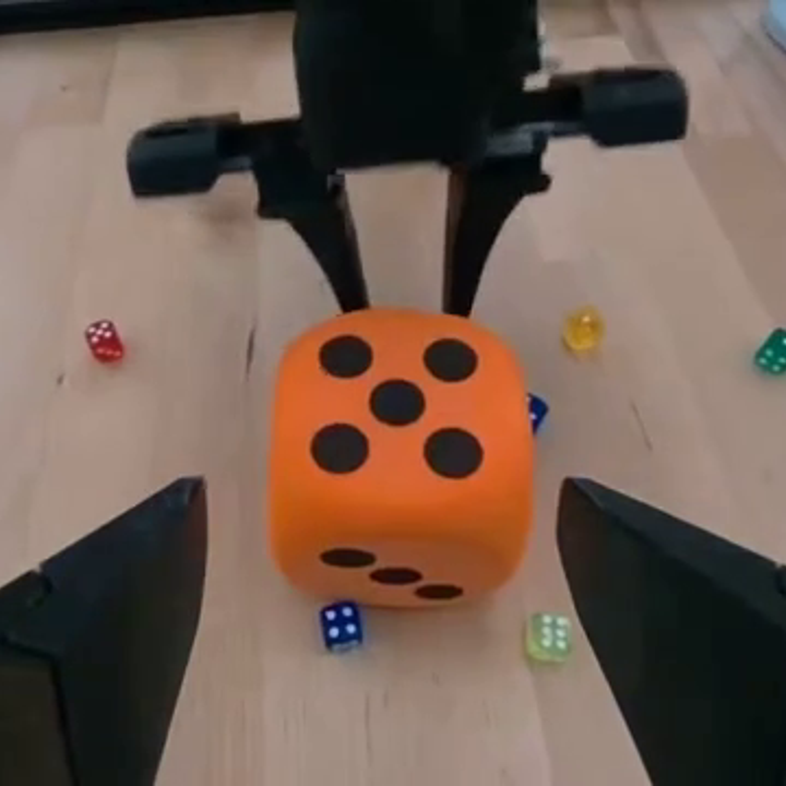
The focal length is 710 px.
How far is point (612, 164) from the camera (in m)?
0.38
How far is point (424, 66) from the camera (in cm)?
20.1
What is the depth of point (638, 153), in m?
0.39
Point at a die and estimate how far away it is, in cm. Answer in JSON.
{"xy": [398, 457], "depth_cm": 19.6}
